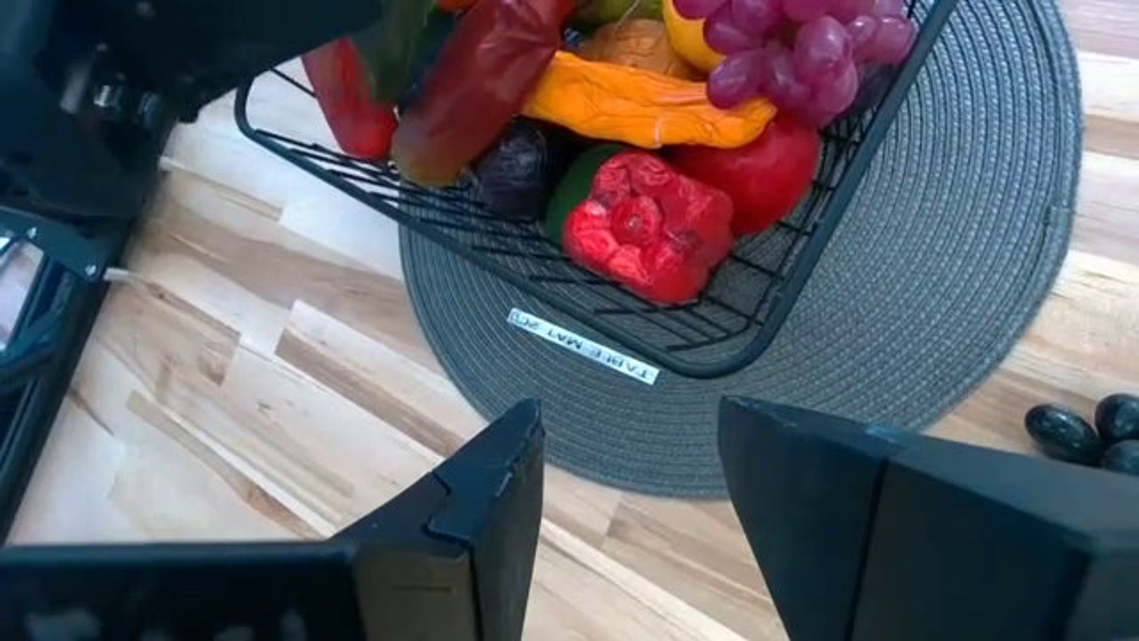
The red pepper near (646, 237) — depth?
Depth: 9.6 inches.
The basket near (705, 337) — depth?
Depth: 12.0 inches.
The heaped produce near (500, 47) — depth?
Depth: 9.7 inches.
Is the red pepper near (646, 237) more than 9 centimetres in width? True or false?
false
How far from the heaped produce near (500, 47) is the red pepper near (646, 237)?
Best guess: 4.0 inches.
